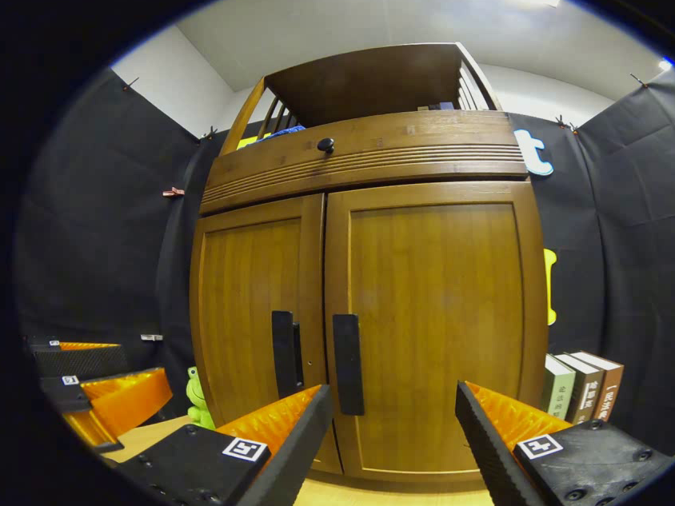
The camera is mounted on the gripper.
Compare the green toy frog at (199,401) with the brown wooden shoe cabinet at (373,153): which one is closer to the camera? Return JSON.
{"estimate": "brown wooden shoe cabinet"}
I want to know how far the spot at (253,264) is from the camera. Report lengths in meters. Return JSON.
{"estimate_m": 0.376}
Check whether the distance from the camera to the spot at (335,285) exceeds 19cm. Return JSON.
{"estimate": true}
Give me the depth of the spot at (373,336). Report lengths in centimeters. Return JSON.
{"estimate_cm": 29.1}
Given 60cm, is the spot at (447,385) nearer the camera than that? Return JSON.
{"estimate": true}
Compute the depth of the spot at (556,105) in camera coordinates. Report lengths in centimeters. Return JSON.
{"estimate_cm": 104.5}
